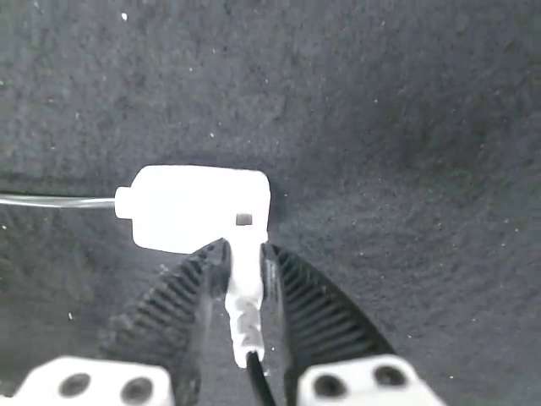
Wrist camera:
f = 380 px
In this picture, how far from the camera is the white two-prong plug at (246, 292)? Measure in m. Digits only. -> 0.122
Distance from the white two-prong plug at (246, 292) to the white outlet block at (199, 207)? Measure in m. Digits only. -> 0.037
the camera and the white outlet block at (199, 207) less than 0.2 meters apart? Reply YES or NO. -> YES
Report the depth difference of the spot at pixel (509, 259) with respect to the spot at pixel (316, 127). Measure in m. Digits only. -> 0.030
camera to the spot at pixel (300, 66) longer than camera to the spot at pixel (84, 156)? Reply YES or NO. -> NO
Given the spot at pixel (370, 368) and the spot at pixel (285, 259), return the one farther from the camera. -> spot at pixel (285, 259)
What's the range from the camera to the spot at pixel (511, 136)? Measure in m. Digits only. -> 0.132
